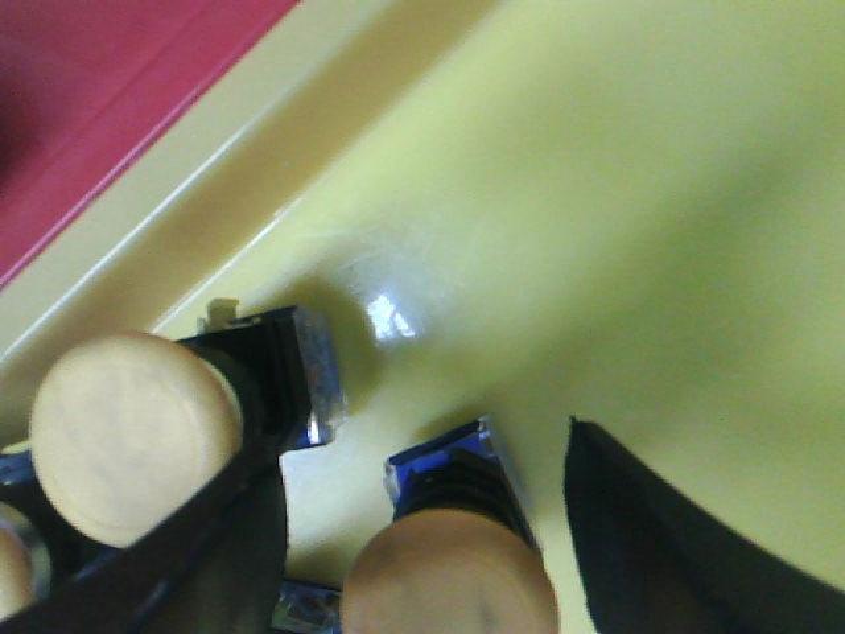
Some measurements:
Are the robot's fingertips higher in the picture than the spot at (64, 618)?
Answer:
yes
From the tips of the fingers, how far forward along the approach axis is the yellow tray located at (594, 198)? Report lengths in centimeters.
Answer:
7.6 cm
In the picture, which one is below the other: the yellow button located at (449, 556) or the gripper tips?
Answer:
the yellow button located at (449, 556)
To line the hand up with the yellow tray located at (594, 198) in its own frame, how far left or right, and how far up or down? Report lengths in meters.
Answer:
0.044 m to the right, 0.035 m up
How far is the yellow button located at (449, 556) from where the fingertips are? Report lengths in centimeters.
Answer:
1.4 cm
